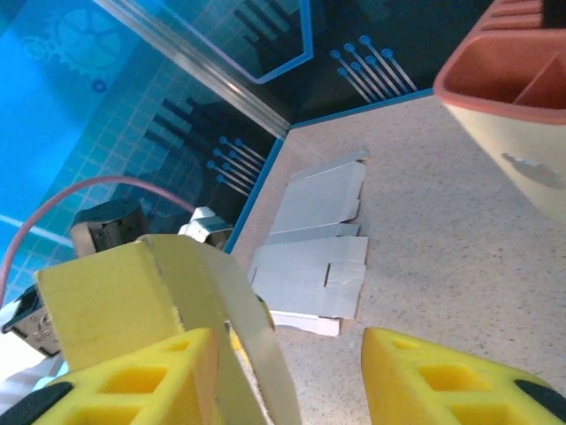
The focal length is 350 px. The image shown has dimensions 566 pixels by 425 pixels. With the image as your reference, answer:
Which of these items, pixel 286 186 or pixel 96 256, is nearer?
pixel 96 256

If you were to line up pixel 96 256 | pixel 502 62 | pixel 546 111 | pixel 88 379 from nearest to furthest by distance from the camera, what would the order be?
pixel 88 379 → pixel 96 256 → pixel 546 111 → pixel 502 62

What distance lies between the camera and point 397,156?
22.33 inches

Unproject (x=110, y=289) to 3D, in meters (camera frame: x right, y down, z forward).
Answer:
(-0.052, 0.022, 0.103)

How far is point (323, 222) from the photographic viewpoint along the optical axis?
2.007 feet

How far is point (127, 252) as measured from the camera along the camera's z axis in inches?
4.27

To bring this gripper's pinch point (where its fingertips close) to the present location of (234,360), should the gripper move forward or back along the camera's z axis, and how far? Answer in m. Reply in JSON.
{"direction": "forward", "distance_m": 0.033}

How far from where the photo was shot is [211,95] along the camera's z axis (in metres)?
0.87

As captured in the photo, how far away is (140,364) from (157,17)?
0.87 metres

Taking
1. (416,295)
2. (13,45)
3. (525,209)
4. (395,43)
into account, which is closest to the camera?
(525,209)

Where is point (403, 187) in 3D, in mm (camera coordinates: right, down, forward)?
(182, -44, 526)

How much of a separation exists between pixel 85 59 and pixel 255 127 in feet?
1.36

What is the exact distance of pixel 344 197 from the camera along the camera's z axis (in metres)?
0.61

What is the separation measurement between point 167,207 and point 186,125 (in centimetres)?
20.6

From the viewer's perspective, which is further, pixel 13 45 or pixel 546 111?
pixel 13 45

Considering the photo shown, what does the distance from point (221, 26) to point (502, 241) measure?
0.64 metres

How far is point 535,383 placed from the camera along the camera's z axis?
0.202ft

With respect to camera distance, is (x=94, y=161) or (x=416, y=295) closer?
(x=416, y=295)

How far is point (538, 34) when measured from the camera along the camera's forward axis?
8.67 inches

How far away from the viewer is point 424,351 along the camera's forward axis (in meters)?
0.07

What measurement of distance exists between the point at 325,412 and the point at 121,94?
0.74 metres

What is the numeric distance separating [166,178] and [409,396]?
83.5cm

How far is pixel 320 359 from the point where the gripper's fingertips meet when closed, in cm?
43.9

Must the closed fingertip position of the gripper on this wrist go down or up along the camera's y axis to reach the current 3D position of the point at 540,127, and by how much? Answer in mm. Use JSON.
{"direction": "up", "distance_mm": 87}

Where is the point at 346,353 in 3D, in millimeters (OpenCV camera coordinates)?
(84, 186, 466)

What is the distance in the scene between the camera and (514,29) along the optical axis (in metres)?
0.24

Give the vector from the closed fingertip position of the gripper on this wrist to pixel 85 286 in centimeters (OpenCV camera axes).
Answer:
(-6.0, -1.4, 0.8)
